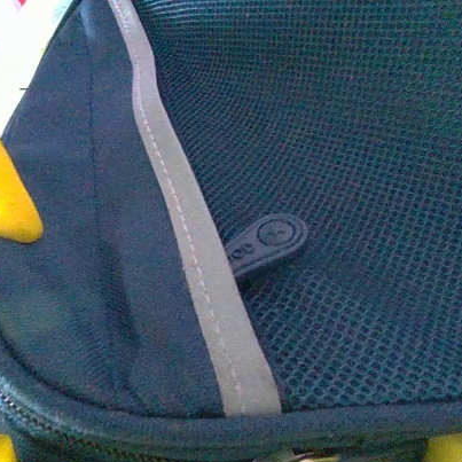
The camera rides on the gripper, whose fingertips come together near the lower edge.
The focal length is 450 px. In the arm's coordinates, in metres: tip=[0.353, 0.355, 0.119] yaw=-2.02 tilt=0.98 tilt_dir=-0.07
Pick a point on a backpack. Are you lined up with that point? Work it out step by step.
Backpack: pixel (297, 272)
Spot straight below the gripper: (215, 450)
Gap right in the image ≈ 0.022 m
Gap up in the image ≈ 0.034 m
Image right, in the arm's axes = (cos(yaw), sin(yaw)) = (cos(-2.02), sin(-2.02)) = (-0.434, -0.901)
Image up, in the arm's axes = (-sin(yaw), cos(yaw)) = (0.901, -0.434)
Move = gap right × image right + gap up × image up = 0.022 × (-0.434, -0.901) + 0.034 × (0.901, -0.434) = (0.021, -0.035) m
New position = tip + move = (0.353, 0.355) + (0.021, -0.035) = (0.374, 0.320) m
Distance to move = √(0.021² + (-0.035)²) = 0.041 m
Lined up (within 0.02 m)? 0.041 ≥ 0.02, so no
